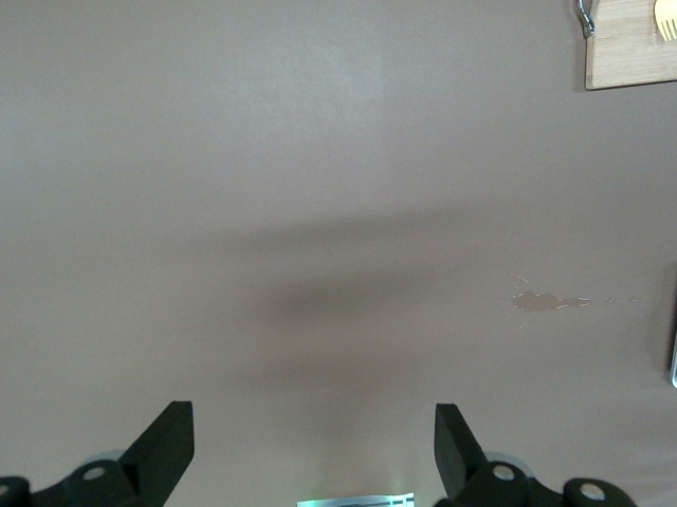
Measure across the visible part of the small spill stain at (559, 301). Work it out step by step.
Actual size ~ 11.2 cm
Edges: (512, 301), (589, 301)
Size in the image = 589 - 512 = 77 px
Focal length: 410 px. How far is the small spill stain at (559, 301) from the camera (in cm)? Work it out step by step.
Distance from the camera = focal length * actual size / size in the image = 410 * 11.2 / 77 = 59.6 cm
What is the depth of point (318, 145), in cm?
51.7
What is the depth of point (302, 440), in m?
0.645
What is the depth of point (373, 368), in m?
0.609
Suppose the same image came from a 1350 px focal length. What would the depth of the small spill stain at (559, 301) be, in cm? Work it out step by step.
Distance from the camera = focal length * actual size / size in the image = 1350 * 11.2 / 77 = 196.4 cm
